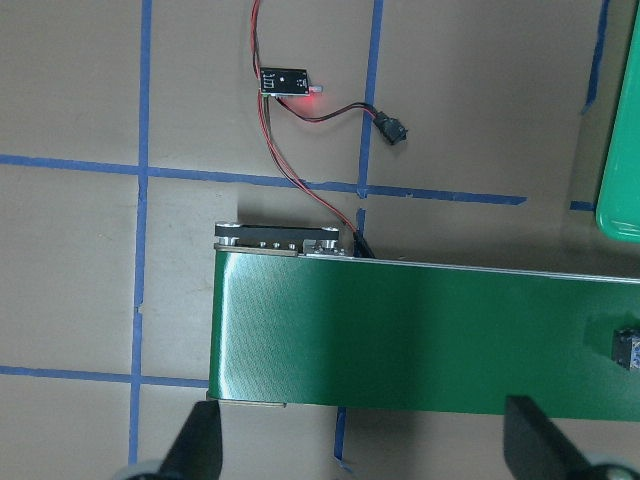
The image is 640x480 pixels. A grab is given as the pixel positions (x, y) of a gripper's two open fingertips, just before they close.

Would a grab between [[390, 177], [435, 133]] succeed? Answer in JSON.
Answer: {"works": false, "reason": "misses"}

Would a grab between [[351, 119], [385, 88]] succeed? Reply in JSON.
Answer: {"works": false, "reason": "slips"}

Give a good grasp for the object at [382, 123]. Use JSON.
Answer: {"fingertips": [[372, 137], [400, 111]]}

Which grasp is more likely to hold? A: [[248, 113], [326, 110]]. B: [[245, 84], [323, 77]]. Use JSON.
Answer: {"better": "B", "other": "misses"}

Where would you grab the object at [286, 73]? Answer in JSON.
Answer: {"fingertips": [[284, 58], [285, 108]]}

